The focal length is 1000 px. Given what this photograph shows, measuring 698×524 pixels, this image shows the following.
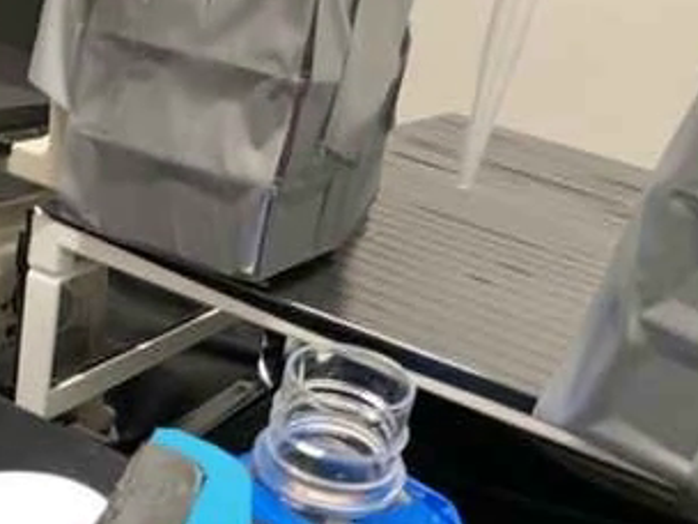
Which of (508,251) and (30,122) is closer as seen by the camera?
(30,122)

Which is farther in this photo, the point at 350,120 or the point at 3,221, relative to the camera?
the point at 3,221

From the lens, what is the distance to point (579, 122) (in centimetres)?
88.2

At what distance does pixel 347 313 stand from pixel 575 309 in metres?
0.114

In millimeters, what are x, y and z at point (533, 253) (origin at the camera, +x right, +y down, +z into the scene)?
(89, -3, 487)

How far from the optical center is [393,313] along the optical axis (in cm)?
36.8

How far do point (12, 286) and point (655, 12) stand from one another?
60.0 centimetres

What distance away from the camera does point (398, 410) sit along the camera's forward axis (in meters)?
0.253

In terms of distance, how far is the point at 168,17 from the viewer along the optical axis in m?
0.347

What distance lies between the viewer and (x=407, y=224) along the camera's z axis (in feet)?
1.608

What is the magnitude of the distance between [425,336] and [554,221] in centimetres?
23.1

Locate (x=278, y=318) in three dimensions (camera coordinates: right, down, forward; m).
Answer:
(-0.025, 0.020, 0.358)

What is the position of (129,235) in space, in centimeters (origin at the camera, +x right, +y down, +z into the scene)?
(-8.0, -0.9, 36.8)

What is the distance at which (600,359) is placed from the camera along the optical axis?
28.5 centimetres

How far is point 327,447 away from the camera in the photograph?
25.1 centimetres

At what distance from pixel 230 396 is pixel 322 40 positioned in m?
0.314

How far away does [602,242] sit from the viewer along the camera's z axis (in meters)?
0.536

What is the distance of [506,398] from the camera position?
32.7 cm

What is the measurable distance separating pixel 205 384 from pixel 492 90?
367mm

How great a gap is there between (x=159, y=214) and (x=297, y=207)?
0.049 m

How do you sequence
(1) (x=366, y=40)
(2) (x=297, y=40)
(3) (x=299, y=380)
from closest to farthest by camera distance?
(3) (x=299, y=380)
(2) (x=297, y=40)
(1) (x=366, y=40)

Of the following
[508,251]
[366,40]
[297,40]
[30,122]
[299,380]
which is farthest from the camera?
[508,251]

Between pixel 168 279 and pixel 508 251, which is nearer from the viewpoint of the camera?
pixel 168 279
